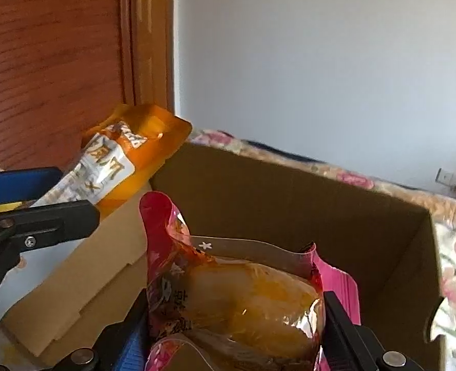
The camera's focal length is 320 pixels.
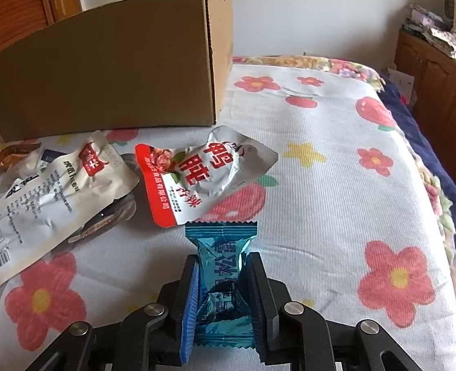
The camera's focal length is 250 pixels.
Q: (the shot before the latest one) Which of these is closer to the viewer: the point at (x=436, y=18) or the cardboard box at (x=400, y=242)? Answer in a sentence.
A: Pretty sure it's the cardboard box at (x=400, y=242).
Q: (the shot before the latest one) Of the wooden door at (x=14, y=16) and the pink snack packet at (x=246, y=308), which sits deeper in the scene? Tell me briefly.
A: The wooden door.
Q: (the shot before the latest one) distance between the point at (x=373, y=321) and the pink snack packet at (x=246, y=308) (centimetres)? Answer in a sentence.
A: I get 22.4 cm.
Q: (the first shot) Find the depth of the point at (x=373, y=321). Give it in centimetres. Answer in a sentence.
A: It's roughly 24.4 cm from the lens.
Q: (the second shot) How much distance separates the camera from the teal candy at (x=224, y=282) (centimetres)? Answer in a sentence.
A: That's 10.0 cm.
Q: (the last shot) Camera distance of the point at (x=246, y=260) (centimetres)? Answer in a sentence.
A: I'd say 10.8 cm.
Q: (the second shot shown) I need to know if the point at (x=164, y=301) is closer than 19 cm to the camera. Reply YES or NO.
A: YES
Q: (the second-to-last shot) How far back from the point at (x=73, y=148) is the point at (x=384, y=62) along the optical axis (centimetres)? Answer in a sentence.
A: It's 53.9 cm farther away.
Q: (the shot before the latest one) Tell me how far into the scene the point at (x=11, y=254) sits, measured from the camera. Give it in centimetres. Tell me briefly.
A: 10.2 cm or so.
